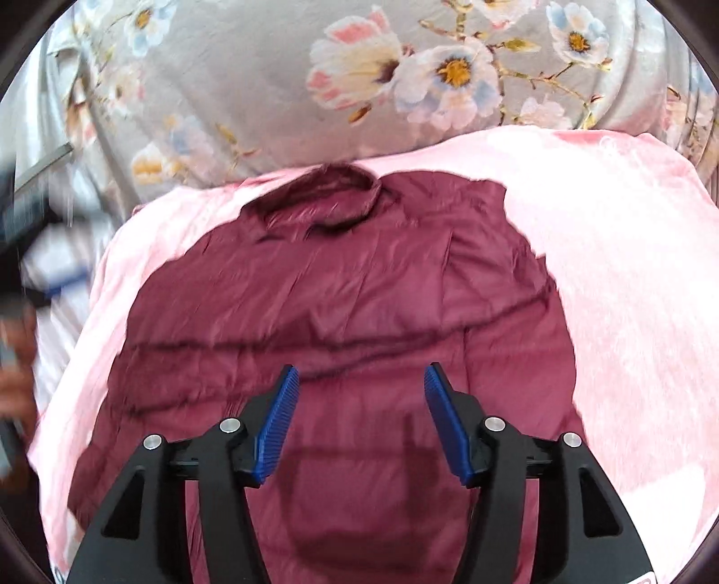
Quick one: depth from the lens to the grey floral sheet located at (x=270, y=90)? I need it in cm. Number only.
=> 37.8
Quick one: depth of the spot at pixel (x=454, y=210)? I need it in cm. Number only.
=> 24.5
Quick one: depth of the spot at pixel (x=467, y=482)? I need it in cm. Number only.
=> 6.1
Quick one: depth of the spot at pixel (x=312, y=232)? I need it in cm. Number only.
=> 33.8
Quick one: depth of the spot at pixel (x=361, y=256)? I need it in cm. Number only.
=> 25.5
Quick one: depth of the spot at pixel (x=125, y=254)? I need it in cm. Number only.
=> 46.0
